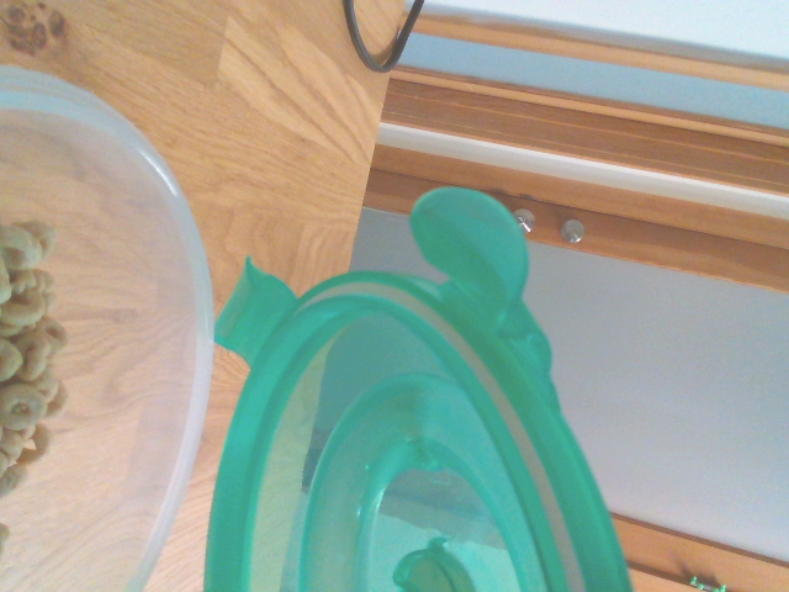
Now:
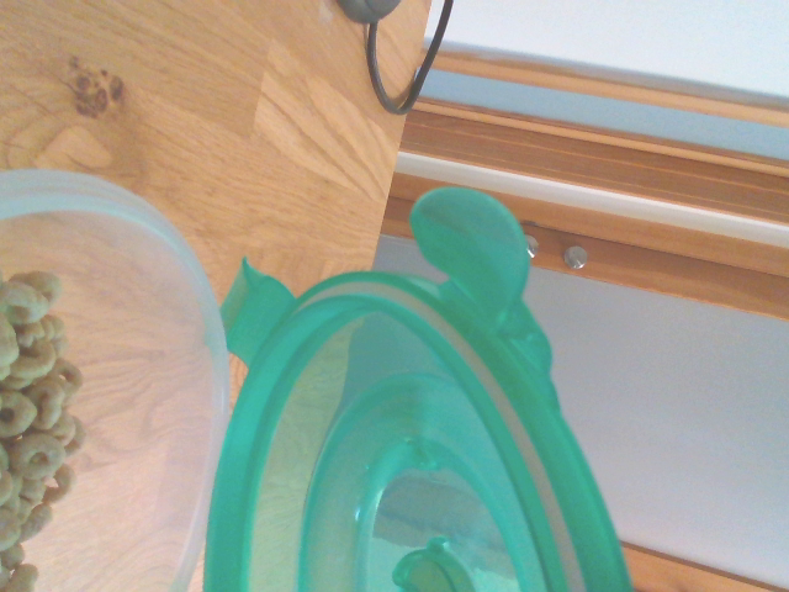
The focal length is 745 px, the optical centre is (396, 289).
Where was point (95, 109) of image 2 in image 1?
[32, 45]
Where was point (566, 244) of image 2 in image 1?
[563, 218]
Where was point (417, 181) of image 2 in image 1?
[410, 155]
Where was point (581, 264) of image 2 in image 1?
[578, 238]
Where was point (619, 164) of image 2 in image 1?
[616, 135]
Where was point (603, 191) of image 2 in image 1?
[600, 163]
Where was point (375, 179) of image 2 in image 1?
[357, 140]
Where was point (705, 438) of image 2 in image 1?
[703, 411]
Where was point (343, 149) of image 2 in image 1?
[320, 107]
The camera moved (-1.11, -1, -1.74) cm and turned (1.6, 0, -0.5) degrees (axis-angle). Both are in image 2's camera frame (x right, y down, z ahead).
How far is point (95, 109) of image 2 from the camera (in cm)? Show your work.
Same point in image 1: (32, 45)
Lens distortion: small
Without the rotation = (32, 45) rotated by (-1.6, 0, 0.5) degrees = (37, 65)
Shift in x = 37 − 95 = -58 px
Pixels from centre = 37 − 396 = -359 px
Depth = (focal length × move right − pixels from centre × move ahead) ÷ shift = (745 × (-1.11) − (-359) × (-1.74)) ÷ (-58) = (-826.95 − 624.66) ÷ (-58) = -1451.61 ÷ (-58) = 25.0 cm
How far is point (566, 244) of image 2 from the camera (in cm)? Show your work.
Same point in image 1: (563, 218)
Lens distortion: small
Without the rotation = (563, 218) rotated by (-1.6, 0, 0.5) degrees = (563, 240)
Shift in y = 240 − 244 = -4 px, too small to triangulate
Estimated depth ≈ 212.2 cm
